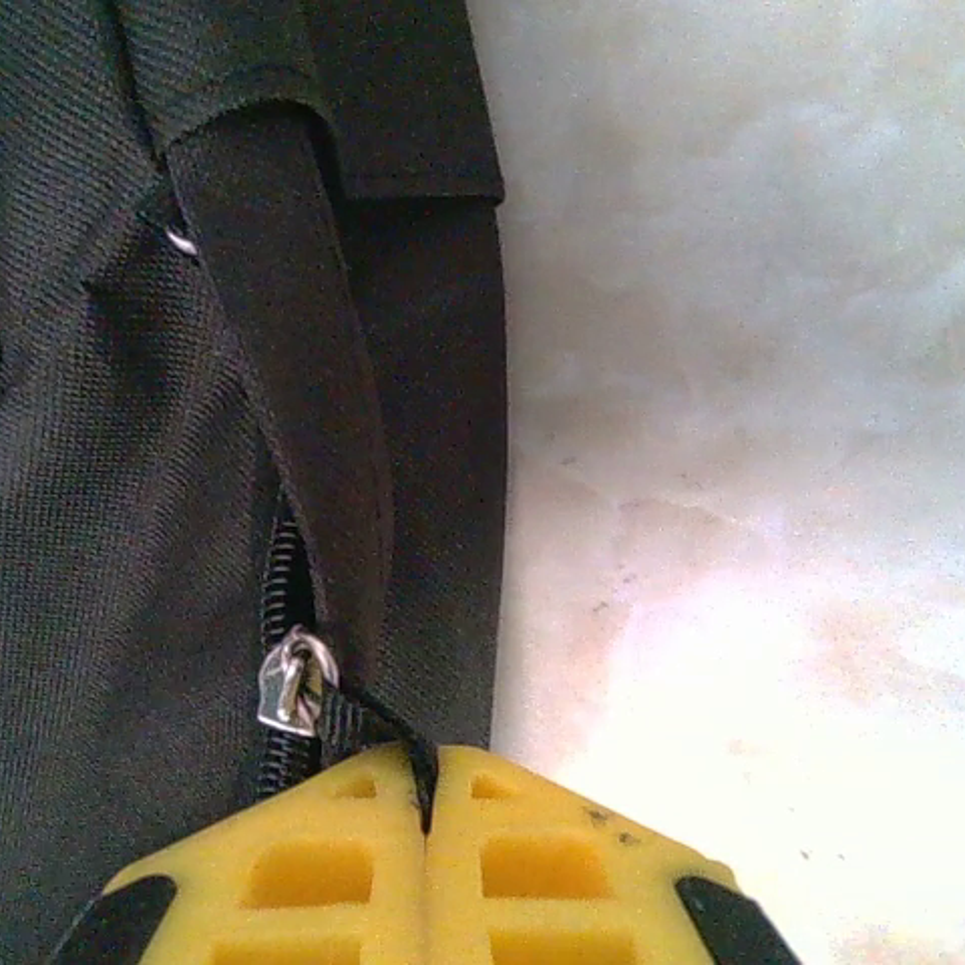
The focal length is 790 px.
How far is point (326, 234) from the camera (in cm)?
9.5
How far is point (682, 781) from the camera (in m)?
0.158
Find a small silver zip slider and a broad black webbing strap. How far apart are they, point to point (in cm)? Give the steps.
Small silver zip slider: pixel (300, 664), depth ≈ 9.4 cm
Broad black webbing strap: pixel (248, 175), depth ≈ 8.8 cm
Gap in the image plane ≈ 5.6 cm
Depth gap = 9.4 − 8.8 = 0.6 cm
Total distance = √(gap in the image plane² + depth gap²) = √(5.6² + 0.6²) = 5.6 cm
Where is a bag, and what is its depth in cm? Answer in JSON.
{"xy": [145, 296], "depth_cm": 11.7}
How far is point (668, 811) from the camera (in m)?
0.161
